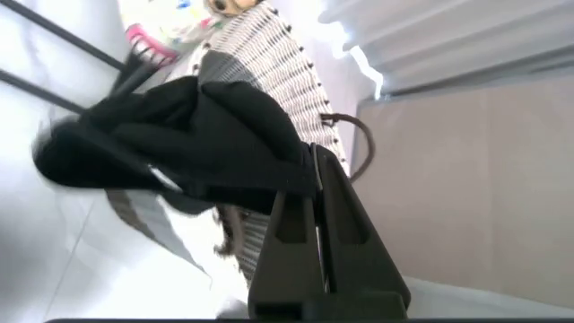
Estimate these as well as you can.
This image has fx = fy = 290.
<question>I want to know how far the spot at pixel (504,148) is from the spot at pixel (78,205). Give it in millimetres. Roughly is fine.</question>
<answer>The distance is about 1326 mm.</answer>
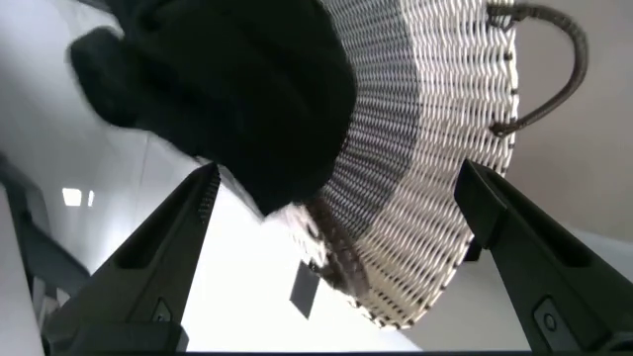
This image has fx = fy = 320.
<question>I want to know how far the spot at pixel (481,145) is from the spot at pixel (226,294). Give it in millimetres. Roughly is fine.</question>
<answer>The distance is about 629 mm.</answer>
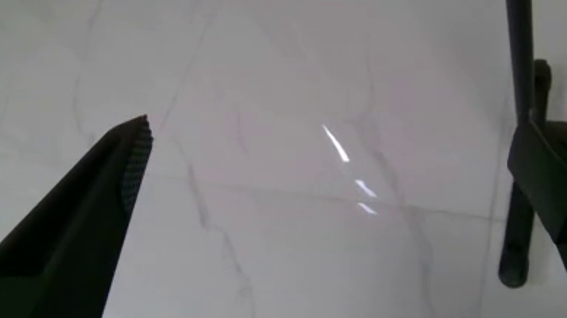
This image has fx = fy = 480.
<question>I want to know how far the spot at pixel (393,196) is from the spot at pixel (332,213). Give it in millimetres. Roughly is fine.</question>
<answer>The distance is about 120 mm.</answer>
